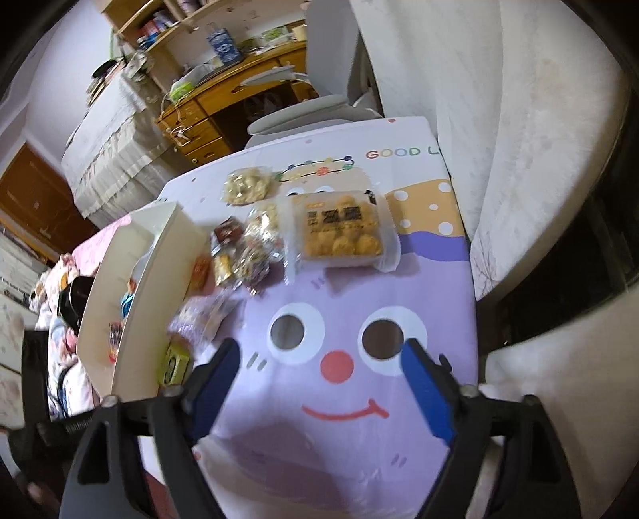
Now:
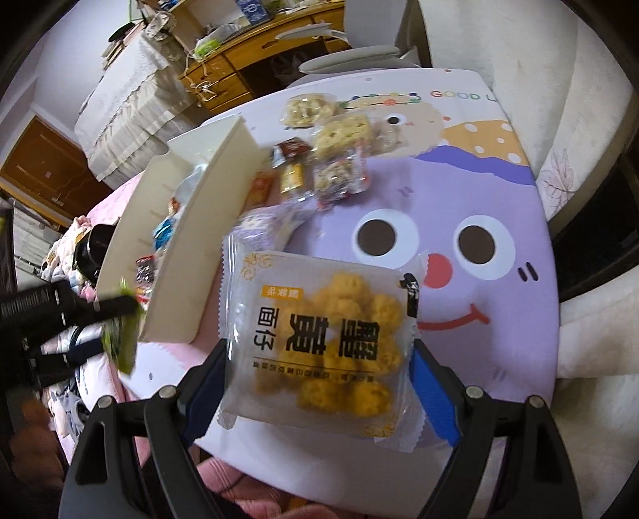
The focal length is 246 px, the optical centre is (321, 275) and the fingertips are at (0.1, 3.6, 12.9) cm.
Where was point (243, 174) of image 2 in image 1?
[184, 260]
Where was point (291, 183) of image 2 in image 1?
[222, 274]
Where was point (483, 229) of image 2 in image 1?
[393, 322]
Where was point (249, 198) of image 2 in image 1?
[191, 282]
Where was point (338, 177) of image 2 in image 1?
[254, 274]
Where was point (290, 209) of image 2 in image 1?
[217, 301]
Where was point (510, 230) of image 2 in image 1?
[424, 320]
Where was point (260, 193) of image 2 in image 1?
[198, 279]
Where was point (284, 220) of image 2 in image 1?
[211, 313]
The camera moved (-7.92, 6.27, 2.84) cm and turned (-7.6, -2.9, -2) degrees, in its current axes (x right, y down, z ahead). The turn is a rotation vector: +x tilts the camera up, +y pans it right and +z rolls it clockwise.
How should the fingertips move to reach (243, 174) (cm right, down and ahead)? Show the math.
In image 1: (184, 260)
Lens distortion: too large to triangulate
Depth ≈ 29.7 cm
Right of the camera ≈ -10.4 cm
Down from the camera ≈ -13.5 cm
Offset = (right, down, depth) - fingertips = (-10.4, -13.5, 29.7) - (0.1, 3.6, 12.9) = (-10.5, -17.1, 16.8) cm
Would closing now pinch that exact spot? no
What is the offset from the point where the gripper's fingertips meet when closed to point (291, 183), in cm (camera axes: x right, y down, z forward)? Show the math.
In image 1: (222, 274)
Lens distortion: too large to triangulate
Depth ≈ 27.8 cm
Right of the camera ≈ -3.5 cm
Down from the camera ≈ -10.9 cm
Offset = (right, down, depth) - fingertips = (-3.5, -10.9, 27.8) - (0.1, 3.6, 12.9) = (-3.6, -14.5, 14.9) cm
Would closing now pinch that exact spot? no
